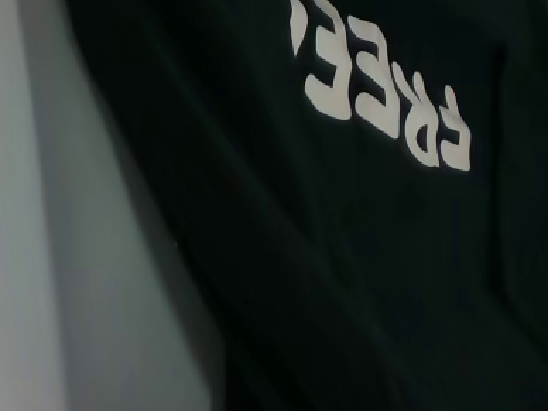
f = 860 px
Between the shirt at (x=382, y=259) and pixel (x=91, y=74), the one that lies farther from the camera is the shirt at (x=382, y=259).
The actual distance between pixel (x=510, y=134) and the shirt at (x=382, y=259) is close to 17.2cm.
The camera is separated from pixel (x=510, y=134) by 47.4cm.
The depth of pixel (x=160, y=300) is 23.9cm.
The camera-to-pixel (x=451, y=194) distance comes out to 40.1cm.
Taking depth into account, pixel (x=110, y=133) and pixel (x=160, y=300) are 4.9cm apart.
